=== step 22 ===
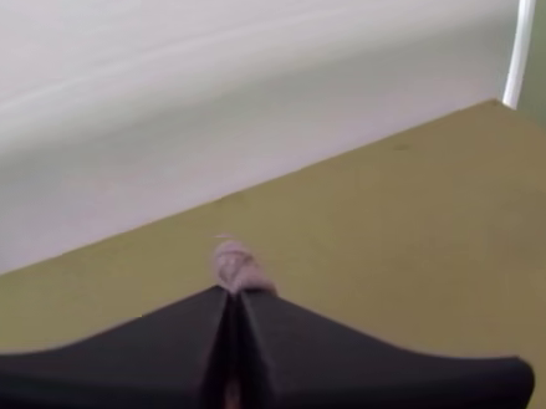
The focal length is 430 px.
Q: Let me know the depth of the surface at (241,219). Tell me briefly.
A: The surface at (241,219) is at a depth of 23.5 inches.
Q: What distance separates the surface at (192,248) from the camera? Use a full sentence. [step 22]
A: In camera coordinates, the surface at (192,248) has a depth of 22.0 inches.
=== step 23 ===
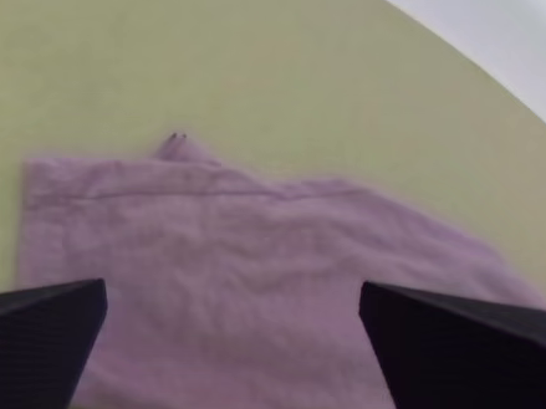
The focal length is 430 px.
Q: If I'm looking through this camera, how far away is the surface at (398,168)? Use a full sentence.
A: In this image, the depth of the surface at (398,168) is roughly 14.7 inches.
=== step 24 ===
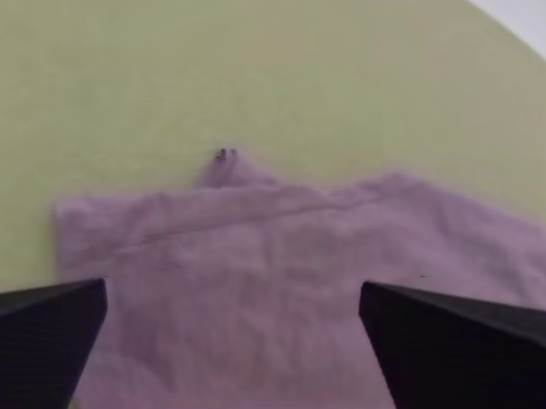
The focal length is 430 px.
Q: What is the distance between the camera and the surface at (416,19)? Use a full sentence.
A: The estimated depth of the surface at (416,19) from the camera is 15.5 inches.
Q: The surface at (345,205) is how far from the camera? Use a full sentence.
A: The picture puts the surface at (345,205) at a depth of 10.7 inches.
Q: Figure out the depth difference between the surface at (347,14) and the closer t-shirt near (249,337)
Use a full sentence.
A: The front-to-back separation from the t-shirt near (249,337) back to the surface at (347,14) is 5.1 inches.
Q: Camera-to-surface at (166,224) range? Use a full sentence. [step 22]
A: Along the camera's viewing axis, the surface at (166,224) is 23.4 inches out.
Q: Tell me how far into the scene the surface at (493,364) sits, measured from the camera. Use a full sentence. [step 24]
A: Looking through the camera, the surface at (493,364) is about 2.4 inches away.
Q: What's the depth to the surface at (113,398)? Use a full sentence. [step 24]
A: From the lens, the surface at (113,398) is about 7.1 inches away.
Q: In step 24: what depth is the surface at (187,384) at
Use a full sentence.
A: The surface at (187,384) has a depth from the camera of 7.8 inches.
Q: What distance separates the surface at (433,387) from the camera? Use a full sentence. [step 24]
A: The camera is separated from the surface at (433,387) by 3.1 inches.
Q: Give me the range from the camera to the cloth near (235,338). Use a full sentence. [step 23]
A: Relative to the camera, the cloth near (235,338) sits at a depth of 9.7 inches.
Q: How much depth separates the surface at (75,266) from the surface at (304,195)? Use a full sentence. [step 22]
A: The surface at (304,195) sits deeper in the scene than the surface at (75,266), by 3.6 inches.
